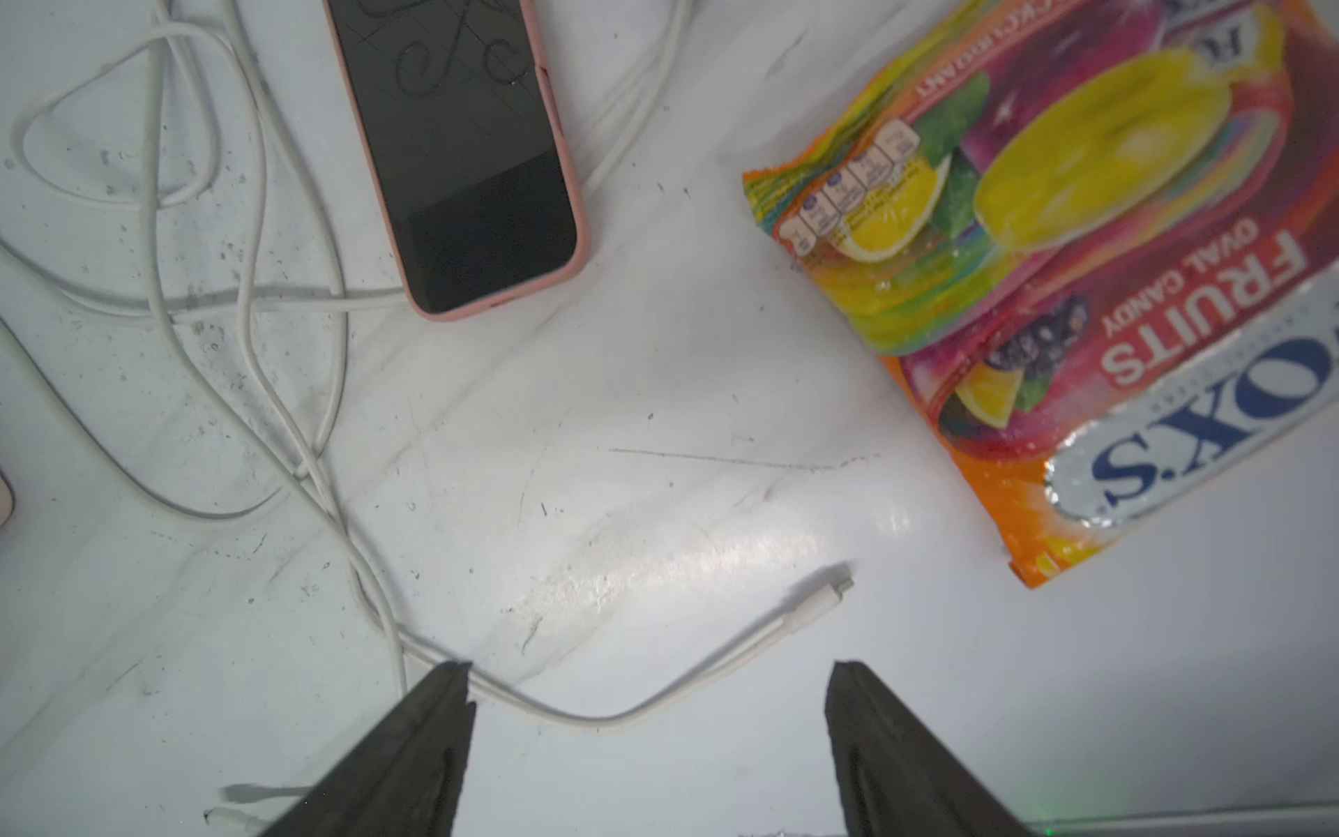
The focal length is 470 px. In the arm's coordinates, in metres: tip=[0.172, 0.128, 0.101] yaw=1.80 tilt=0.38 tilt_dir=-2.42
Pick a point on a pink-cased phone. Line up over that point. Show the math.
Pink-cased phone: at (574, 266)
Spot straight below the gripper: (709, 528)
Gap right in the image ≈ -0.048 m
Gap up in the image ≈ 0.090 m
Image right, in the arm's axes = (cos(yaw), sin(yaw)) = (cos(1.80), sin(1.80)) = (-0.227, 0.974)
Image up, in the arm's axes = (-sin(yaw), cos(yaw)) = (-0.974, -0.227)
Move = gap right × image right + gap up × image up = -0.048 × (-0.227, 0.974) + 0.090 × (-0.974, -0.227) = (-0.077, -0.067) m
Goal = tip + move = (0.172, 0.128) + (-0.077, -0.067) = (0.095, 0.061) m
Distance to move = √((-0.077)² + (-0.067)²) = 0.102 m
Lined up already (within 0.02 m)? 0.102 ≥ 0.02, so no
